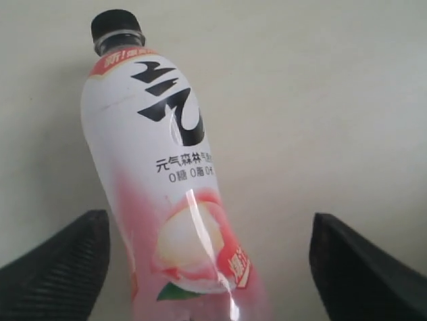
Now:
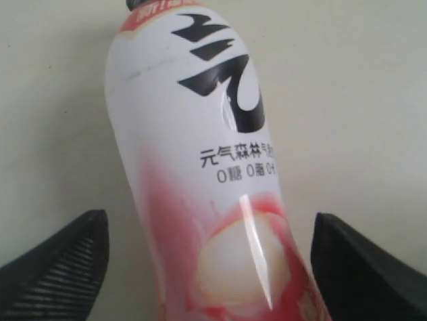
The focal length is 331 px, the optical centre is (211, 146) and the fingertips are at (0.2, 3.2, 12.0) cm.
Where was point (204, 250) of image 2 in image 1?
[162, 230]
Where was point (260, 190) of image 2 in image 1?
[201, 186]
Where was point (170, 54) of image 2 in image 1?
[130, 92]
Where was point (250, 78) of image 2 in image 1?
[192, 106]
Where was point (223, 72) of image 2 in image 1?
[170, 103]
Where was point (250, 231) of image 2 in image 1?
[194, 214]
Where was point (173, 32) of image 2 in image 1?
[132, 76]
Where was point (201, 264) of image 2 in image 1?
[160, 240]
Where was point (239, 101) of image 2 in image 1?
[183, 123]
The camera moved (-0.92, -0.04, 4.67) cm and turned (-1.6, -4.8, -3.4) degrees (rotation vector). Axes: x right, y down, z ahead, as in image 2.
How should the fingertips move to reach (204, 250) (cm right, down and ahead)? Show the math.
Match in image 1: (162, 230)
Lens distortion: small
With the camera's turn undone = (162, 230) rotated by (1.6, 4.8, 3.4) degrees = (186, 217)
Shift in y = 217 − 250 = -33 px
Pixels from centre = 217 − 146 = 71 px
Depth = (focal length × move down − pixels from centre × move ahead) / shift = (331 × (-0.04) − 71 × 4.67) / (-33) = (-13.24 − 331.57) / (-33) = -344.81 / (-33) = 10.4 cm
Right of the camera = (x − centre x) × depth / focal length = (204 − 211) × 10.4 / 331 = -0.2 cm
Down from the camera = (y − centre y) × depth / focal length = (250 − 146) × 10.4 / 331 = 3.3 cm
From the fingertips = (right, down, depth) − fingertips = (-0.2, 3.3, 10.4) − (0.2, 3.2, 12.0) = (-0.4, 0.1, -1.6) cm
Would closing now pinch that exact spot? yes
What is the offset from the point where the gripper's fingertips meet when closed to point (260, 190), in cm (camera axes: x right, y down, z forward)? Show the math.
Match in image 1: (201, 186)
Lens distortion: small
With the camera's turn undone = (201, 186) rotated by (1.6, 4.8, 3.4) degrees = (227, 177)
Shift in x = 227 − 260 = -33 px
Pixels from centre = 227 − 211 = 16 px
Depth = (focal length × move right − pixels from centre × move ahead) / shift = (331 × (-0.92) − 16 × 4.67) / (-33) = (-304.52 − 74.72) / (-33) = -379.24 / (-33) = 11.5 cm
Right of the camera = (x − centre x) × depth / focal length = (260 − 211) × 11.5 / 331 = 1.7 cm
Down from the camera = (y − centre y) × depth / focal length = (190 − 146) × 11.5 / 331 = 1.5 cm
From the fingertips = (right, down, depth) − fingertips = (1.7, 1.5, 11.5) − (0.2, 3.2, 12.0) = (1.5, -1.7, -0.5) cm
Would closing now pinch that exact spot? maybe
